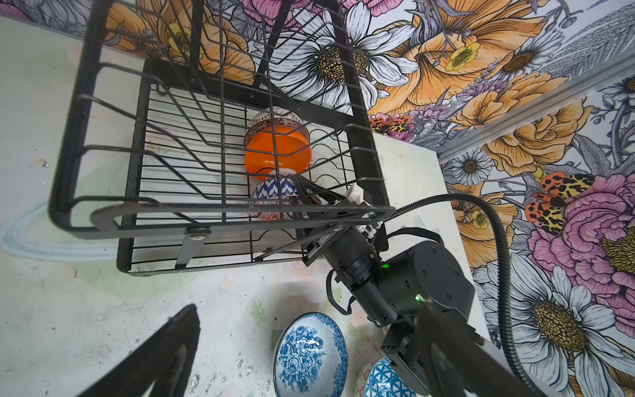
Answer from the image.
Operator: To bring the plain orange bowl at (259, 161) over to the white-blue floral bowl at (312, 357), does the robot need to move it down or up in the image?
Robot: down
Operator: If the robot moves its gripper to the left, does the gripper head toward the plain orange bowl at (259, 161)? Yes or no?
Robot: yes
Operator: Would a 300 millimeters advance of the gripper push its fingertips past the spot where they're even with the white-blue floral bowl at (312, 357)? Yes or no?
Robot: yes
